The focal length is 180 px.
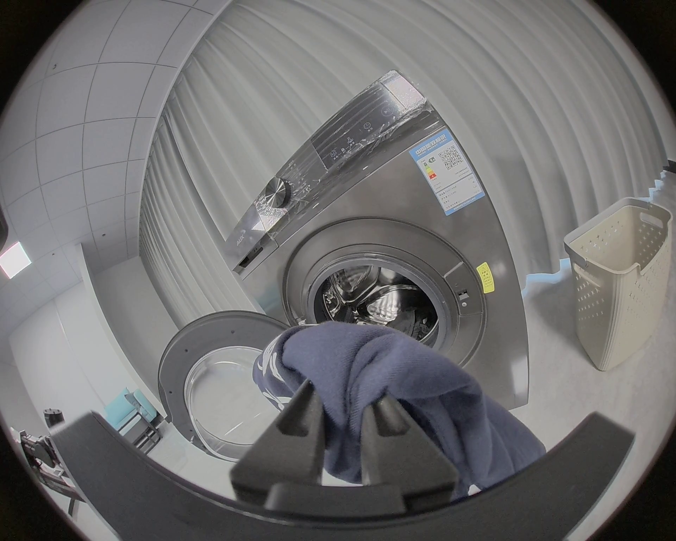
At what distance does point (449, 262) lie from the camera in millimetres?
273

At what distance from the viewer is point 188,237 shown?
143.8 centimetres

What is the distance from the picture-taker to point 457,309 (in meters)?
0.296

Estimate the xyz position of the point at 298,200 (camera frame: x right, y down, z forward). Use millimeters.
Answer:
(-75, -127, 317)

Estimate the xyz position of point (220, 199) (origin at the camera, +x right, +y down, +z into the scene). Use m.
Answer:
(-0.819, -0.491, 1.086)

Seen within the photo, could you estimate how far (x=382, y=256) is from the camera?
31.5 cm

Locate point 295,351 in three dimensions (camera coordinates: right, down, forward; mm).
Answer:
(-22, 40, 84)

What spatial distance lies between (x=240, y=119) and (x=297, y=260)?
1.115 m

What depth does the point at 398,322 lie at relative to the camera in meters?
0.485

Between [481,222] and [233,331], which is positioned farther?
[233,331]

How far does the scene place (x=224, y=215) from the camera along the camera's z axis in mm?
1123

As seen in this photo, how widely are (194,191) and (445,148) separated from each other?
5.587 ft

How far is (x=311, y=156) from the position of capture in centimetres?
28.4

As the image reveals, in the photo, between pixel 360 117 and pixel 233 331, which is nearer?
pixel 360 117

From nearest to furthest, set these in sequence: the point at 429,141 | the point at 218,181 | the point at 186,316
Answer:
the point at 429,141, the point at 218,181, the point at 186,316

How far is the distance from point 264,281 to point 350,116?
1.364 ft

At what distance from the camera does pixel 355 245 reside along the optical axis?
1.094 ft

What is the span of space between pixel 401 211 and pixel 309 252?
0.655 ft

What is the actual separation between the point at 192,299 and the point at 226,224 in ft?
4.844

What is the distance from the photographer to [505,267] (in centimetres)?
22.9

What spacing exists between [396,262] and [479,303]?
0.548 feet

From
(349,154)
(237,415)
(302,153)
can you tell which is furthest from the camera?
(237,415)

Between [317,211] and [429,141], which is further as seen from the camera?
[317,211]
